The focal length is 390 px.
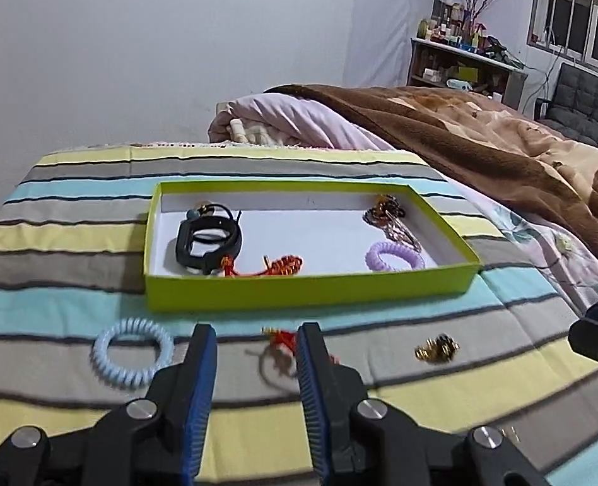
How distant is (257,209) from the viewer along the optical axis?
398 millimetres

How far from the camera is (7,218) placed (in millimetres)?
319

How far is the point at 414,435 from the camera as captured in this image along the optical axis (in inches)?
2.80

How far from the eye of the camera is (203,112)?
4.850 ft

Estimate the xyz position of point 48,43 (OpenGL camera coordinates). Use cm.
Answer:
(-77.4, 63.4, -91.7)

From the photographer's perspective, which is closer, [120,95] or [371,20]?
[120,95]

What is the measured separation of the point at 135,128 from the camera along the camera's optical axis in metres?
1.31

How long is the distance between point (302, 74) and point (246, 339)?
1731 mm

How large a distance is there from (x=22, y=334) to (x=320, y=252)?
25.7cm

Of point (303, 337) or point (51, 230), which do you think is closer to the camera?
point (303, 337)

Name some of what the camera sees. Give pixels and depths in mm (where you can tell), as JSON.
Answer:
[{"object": "black band", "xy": [205, 243]}, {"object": "red knot", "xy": [270, 268]}, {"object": "purple coil tie", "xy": [393, 257]}, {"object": "gold-black clip", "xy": [437, 348], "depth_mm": 263}, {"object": "green shallow box", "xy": [311, 290], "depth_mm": 279}, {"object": "red knotted cord", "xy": [282, 344]}]

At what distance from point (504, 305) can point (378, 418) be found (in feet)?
1.01

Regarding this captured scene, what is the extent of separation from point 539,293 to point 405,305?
0.553 feet

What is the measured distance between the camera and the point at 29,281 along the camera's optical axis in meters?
0.25

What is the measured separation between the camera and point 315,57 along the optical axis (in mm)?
1748

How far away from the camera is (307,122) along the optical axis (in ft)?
2.47

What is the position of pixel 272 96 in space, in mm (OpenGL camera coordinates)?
(-53, 320, -810)
